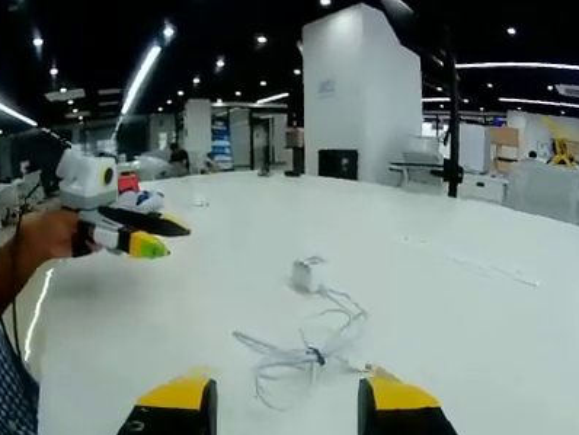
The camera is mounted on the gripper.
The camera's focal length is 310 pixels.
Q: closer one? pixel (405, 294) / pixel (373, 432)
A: The closer one is pixel (373, 432).
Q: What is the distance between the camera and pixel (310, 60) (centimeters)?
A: 335.3 centimetres, roughly.
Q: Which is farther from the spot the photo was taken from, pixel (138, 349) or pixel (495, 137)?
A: Pixel (495, 137), it's more distant.
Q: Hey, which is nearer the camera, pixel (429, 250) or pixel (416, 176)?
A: Pixel (429, 250) is the nearer one.
